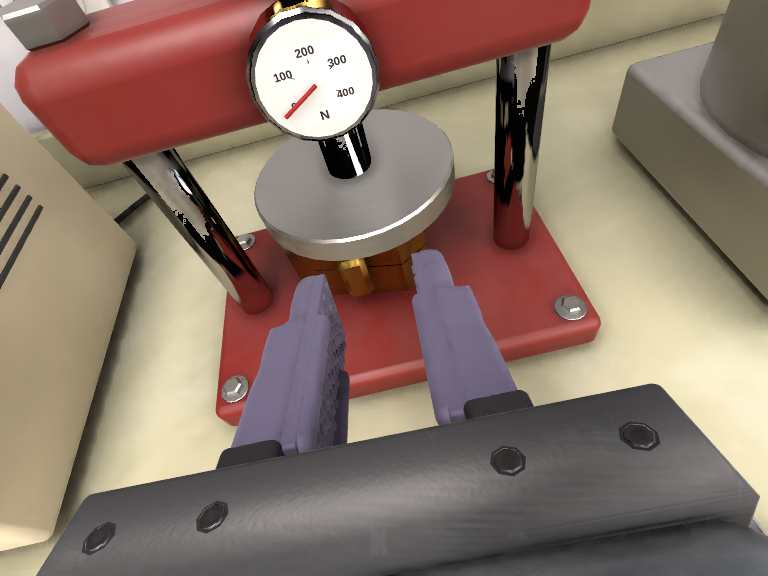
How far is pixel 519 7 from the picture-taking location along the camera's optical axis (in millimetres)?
152

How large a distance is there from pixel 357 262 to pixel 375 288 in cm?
4.1

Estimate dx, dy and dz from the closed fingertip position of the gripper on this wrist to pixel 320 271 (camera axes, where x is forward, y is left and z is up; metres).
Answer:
(0.117, 0.038, 0.014)

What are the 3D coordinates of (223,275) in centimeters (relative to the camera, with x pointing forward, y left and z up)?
(25.8, 9.9, 0.8)

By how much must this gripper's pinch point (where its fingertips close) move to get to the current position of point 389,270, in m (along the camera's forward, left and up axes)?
(0.112, -0.006, 0.014)

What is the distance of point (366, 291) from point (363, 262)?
0.98 inches

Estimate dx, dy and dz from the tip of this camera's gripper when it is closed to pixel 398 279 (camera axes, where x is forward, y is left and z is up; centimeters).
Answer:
(11.8, -1.2, 0.9)

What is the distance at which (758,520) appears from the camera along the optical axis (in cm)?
19.4

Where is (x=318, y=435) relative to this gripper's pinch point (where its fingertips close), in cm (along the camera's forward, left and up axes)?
(-5.7, 1.2, -3.1)

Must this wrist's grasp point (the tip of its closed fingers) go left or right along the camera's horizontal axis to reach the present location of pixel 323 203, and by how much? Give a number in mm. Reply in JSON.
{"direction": "left", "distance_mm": 28}

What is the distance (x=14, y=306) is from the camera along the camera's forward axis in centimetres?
25.4

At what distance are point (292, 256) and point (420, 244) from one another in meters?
0.09

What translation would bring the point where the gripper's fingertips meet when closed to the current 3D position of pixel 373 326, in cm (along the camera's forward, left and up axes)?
(11.6, 0.4, -2.2)

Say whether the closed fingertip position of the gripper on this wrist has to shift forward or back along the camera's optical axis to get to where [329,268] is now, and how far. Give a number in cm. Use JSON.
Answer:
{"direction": "forward", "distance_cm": 11.4}

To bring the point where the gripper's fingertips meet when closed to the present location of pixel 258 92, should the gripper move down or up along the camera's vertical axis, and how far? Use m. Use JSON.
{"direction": "up", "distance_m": 0.070}

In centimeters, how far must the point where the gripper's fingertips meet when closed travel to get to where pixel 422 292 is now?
3.5

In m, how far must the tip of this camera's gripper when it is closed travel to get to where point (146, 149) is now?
0.11

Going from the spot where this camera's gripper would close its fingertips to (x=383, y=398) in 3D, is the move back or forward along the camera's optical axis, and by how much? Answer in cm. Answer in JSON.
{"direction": "forward", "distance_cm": 11.2}

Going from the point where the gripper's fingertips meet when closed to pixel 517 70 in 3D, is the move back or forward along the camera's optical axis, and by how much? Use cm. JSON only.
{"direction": "forward", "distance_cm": 3.5}

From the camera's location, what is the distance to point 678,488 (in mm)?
50
